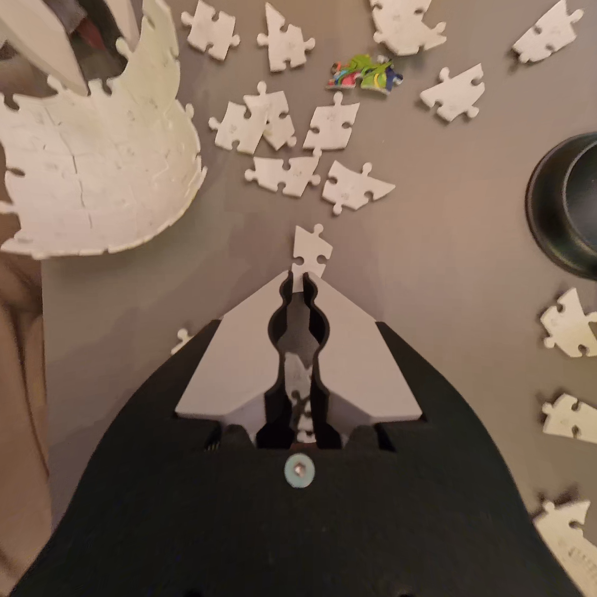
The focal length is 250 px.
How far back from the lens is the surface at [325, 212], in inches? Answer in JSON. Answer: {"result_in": 6.2}
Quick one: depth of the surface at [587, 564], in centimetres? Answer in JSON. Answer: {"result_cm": 14.3}
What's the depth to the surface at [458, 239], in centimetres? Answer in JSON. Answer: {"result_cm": 15.5}
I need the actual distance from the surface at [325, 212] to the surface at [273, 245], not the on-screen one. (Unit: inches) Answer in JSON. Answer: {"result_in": 1.5}
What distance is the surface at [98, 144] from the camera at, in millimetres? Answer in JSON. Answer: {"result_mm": 153}
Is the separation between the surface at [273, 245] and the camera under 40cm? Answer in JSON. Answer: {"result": true}
